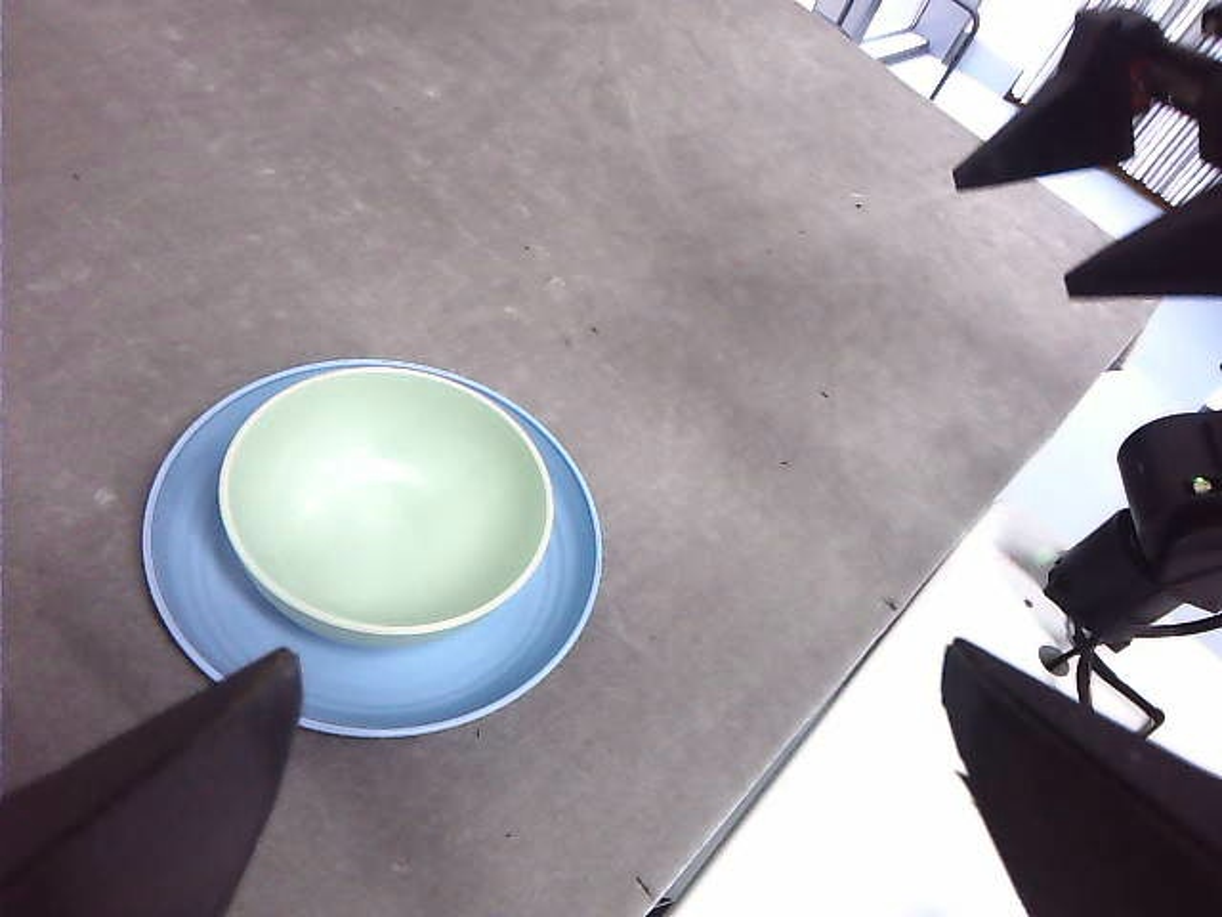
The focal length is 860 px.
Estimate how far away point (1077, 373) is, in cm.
72.2
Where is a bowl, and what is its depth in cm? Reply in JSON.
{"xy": [384, 491], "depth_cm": 43.3}
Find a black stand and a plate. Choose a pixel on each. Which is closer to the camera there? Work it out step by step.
Black stand: pixel (1148, 553), depth ~ 46.8 cm
Plate: pixel (552, 614), depth ~ 41.3 cm
Compare the depths: 41.3 < 46.8
Answer: plate
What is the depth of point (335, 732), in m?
0.348
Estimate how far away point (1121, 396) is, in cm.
71.9
